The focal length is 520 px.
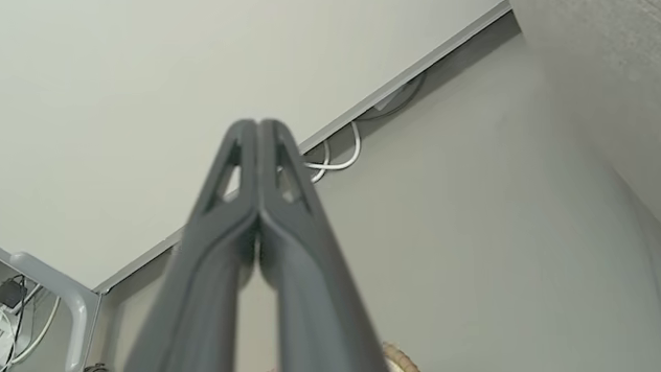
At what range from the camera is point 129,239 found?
3.051 ft

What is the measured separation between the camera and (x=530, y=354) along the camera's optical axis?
1.849ft

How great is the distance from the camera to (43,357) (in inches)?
44.79

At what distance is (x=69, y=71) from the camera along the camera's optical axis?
0.69m

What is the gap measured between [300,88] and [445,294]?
1.170ft

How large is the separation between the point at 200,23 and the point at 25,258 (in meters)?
0.57

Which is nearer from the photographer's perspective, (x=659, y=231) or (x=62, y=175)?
(x=659, y=231)

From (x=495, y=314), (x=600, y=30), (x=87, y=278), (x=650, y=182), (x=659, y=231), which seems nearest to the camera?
(x=600, y=30)

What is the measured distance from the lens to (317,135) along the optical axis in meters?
0.85

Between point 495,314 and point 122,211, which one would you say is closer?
point 495,314

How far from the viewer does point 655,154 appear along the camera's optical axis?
0.31m

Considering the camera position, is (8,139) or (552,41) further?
(8,139)

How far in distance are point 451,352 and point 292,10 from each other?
1.552 ft

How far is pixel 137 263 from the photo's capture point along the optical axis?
38.36 inches

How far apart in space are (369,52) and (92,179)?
0.50m

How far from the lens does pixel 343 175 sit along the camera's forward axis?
881mm

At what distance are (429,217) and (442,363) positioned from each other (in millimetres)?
193

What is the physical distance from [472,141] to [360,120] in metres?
0.23

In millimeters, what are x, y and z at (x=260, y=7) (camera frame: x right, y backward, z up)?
(-97, -688, 250)

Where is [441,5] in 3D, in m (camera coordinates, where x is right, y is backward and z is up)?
(0.161, -0.741, 0.262)

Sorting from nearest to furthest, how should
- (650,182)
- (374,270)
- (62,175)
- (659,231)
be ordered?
(650,182)
(659,231)
(374,270)
(62,175)

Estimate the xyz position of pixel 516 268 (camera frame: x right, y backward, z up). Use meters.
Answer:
(0.204, -0.622, -0.089)

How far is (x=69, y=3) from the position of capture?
0.63m
